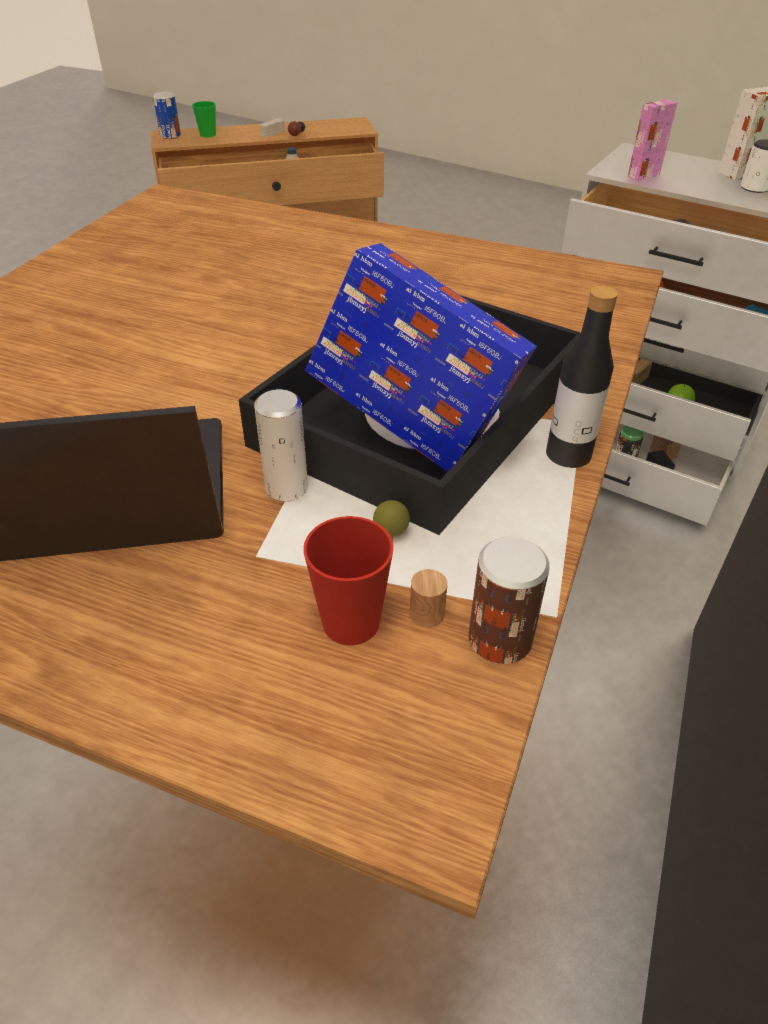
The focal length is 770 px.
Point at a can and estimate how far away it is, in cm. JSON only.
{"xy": [282, 444], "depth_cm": 88.4}
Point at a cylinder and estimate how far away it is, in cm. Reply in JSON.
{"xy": [428, 598], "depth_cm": 77.8}
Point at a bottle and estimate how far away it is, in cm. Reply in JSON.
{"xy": [583, 385], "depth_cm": 91.6}
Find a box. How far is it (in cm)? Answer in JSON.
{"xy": [416, 355], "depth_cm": 89.7}
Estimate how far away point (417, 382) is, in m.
0.911
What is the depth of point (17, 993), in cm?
136.8
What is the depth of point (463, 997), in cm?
136.9
